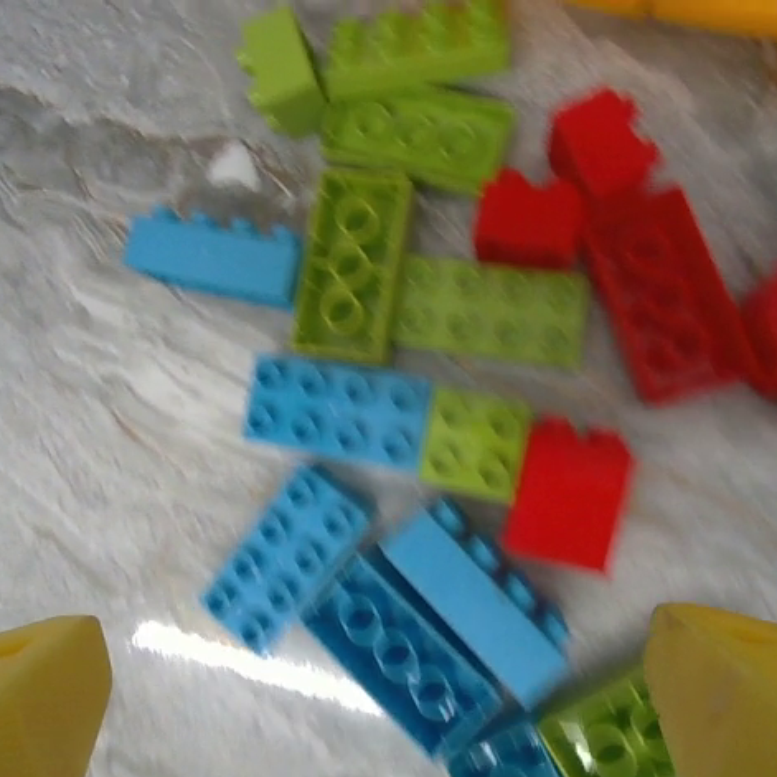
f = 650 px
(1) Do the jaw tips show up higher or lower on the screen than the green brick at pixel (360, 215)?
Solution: Lower
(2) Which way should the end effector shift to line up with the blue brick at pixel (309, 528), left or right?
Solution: Left
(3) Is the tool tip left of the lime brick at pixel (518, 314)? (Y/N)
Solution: Y
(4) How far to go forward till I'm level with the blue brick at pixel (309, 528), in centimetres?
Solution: 11.1 centimetres
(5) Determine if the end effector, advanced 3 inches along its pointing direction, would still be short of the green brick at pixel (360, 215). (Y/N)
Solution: Y
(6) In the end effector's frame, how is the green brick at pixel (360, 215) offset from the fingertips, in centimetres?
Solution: Left: 0.3 centimetres, up: 3.3 centimetres, forward: 16.0 centimetres
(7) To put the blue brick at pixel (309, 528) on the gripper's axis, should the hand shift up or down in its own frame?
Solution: Down
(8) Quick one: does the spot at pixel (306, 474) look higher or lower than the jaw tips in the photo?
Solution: Higher
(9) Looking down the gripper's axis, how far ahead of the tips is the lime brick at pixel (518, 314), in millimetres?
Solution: 140 millimetres
